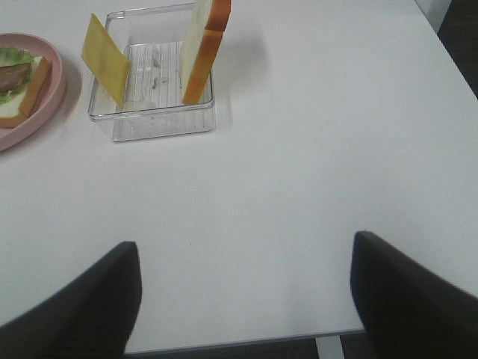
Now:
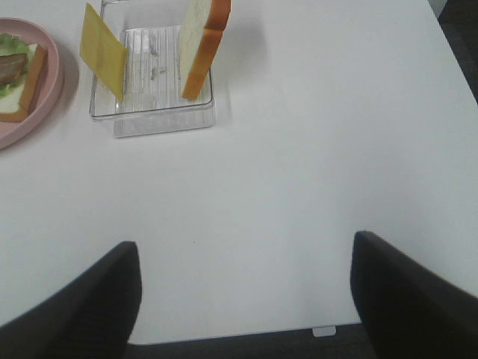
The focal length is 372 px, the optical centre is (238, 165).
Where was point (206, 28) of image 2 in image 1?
[206, 28]
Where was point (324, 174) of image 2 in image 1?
[328, 175]
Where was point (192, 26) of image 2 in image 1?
[193, 33]
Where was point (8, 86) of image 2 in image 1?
[9, 92]
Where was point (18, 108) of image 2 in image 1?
[17, 113]
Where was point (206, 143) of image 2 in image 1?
[206, 147]
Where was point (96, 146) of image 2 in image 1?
[94, 151]
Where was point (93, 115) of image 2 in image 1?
[92, 114]
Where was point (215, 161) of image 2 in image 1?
[215, 164]
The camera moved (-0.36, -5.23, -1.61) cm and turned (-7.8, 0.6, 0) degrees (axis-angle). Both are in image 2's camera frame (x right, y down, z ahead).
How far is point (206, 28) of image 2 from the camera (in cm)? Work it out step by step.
Same point in image 1: (206, 28)
Lens distortion: small
Without the rotation = (206, 28) rotated by (7.8, -0.6, 0) degrees = (200, -33)
Shift in y = -33 - 28 = -61 px
Pixels from centre = -33 - 165 = -198 px
Depth = (focal length × move down - pixels from centre × move ahead) / shift = (372 × (-5.23) - (-198) × (-1.61)) / (-61) = (-1945.56 - 318.78) / (-61) = -2264.34 / (-61) = 37.1 cm
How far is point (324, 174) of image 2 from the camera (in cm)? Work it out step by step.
Same point in image 1: (328, 175)
Lens distortion: small
Without the rotation = (328, 175) rotated by (7.8, -0.6, 0) degrees = (324, 124)
Shift in y = 124 - 174 = -50 px
Pixels from centre = 124 - 165 = -41 px
Depth = (focal length × move down - pixels from centre × move ahead) / shift = (372 × (-5.23) - (-41) × (-1.61)) / (-50) = (-1945.56 - 66.01) / (-50) = -2011.57 / (-50) = 40.2 cm
